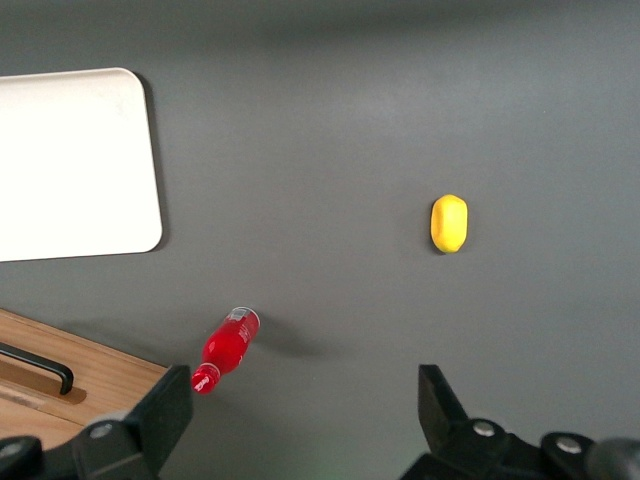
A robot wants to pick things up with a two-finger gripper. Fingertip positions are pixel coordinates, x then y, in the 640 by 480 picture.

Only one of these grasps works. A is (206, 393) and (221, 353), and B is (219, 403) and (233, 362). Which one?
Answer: A

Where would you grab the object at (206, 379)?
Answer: [[196, 361], [225, 378]]

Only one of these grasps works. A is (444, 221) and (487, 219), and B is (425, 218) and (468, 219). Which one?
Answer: B

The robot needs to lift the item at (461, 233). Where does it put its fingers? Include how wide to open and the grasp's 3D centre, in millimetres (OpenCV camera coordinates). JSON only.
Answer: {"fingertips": [[424, 223], [468, 223]], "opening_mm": 65, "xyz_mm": [179, -25, 562]}

